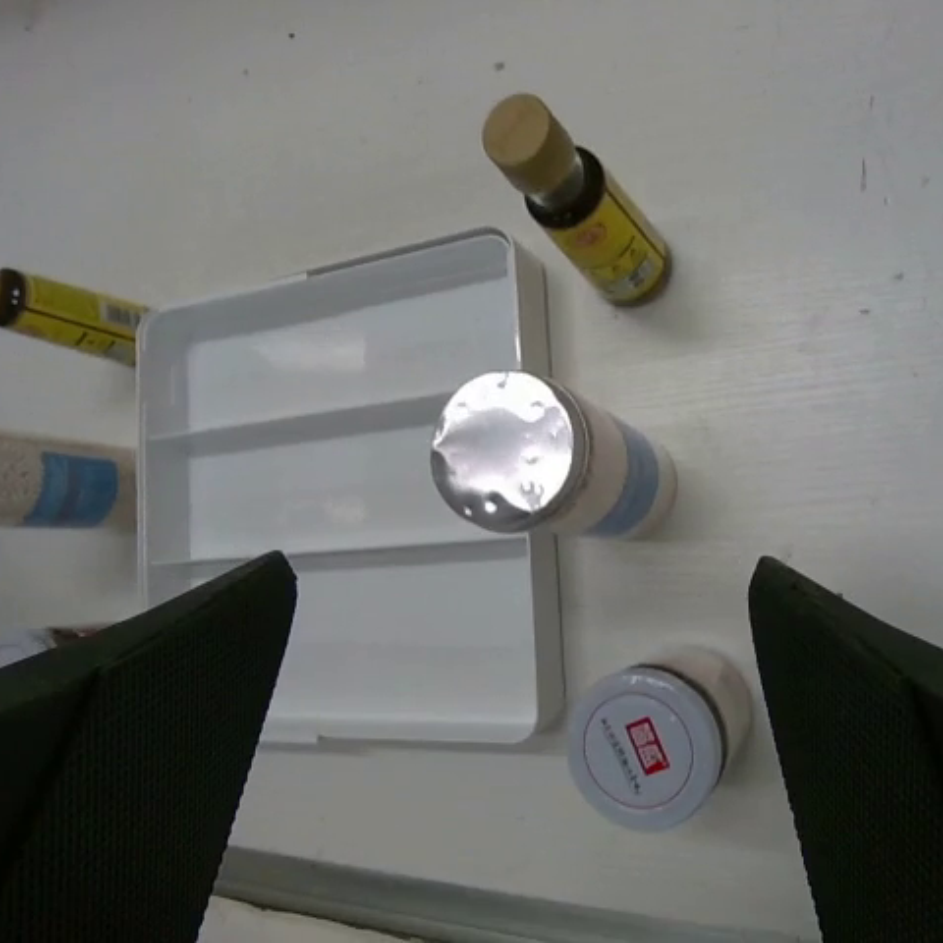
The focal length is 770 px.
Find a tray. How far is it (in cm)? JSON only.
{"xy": [291, 397], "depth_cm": 49.3}
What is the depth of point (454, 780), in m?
0.432
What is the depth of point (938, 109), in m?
0.367
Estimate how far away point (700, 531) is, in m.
0.392
